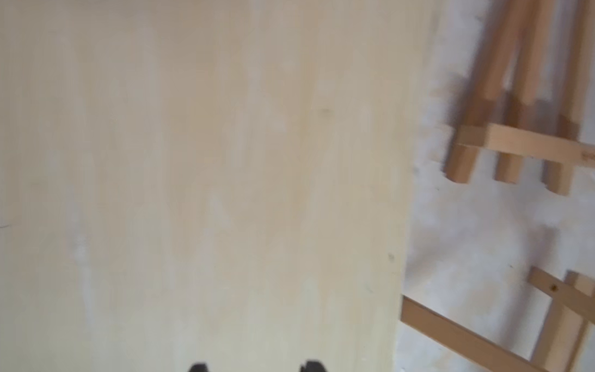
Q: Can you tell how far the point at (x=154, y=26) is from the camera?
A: 0.211 m
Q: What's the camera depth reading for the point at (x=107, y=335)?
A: 0.221 m
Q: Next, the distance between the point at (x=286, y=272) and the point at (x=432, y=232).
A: 0.172 m
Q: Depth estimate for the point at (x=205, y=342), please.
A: 0.254 m
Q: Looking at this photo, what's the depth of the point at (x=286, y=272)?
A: 0.277 m
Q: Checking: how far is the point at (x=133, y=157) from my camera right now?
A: 0.213 m
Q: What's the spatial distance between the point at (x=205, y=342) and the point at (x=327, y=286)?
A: 0.102 m
